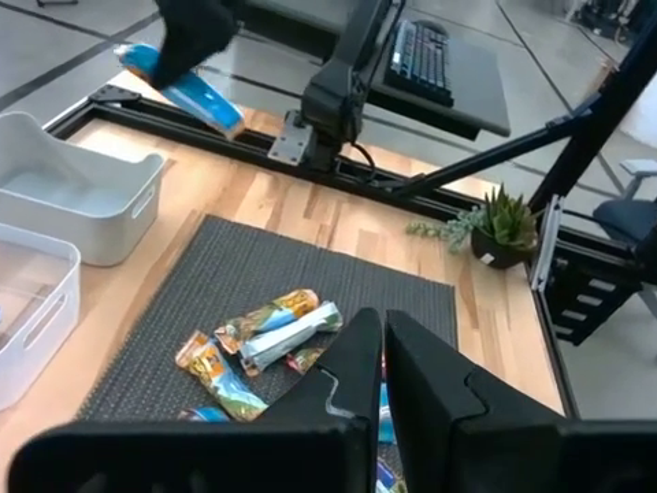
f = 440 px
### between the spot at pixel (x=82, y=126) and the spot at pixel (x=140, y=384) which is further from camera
spot at pixel (x=82, y=126)

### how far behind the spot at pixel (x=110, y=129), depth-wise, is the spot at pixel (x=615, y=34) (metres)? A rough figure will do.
4.13

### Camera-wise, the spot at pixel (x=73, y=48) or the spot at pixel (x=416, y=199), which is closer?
spot at pixel (x=416, y=199)

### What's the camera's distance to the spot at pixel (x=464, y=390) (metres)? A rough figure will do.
0.07

